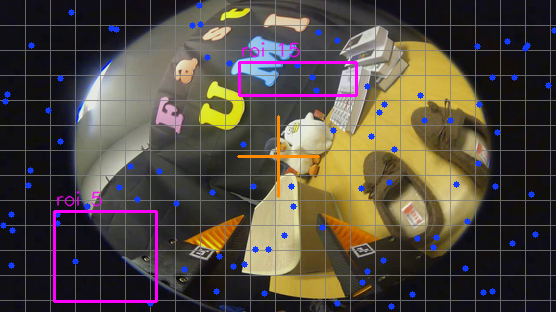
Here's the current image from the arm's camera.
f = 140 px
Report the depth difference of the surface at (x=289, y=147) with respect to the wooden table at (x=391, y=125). By about 27.4 cm.
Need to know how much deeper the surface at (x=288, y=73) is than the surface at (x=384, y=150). Estimated 38.8 cm.
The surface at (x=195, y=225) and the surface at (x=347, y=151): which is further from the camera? The surface at (x=195, y=225) is further.
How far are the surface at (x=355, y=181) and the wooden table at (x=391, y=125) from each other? About 19.1 cm, straight-line.
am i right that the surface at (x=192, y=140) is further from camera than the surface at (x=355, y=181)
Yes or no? Yes
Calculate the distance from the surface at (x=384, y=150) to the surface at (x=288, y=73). It's about 69.5 cm.
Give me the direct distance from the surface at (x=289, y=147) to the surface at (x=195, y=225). Around 76.3 cm.
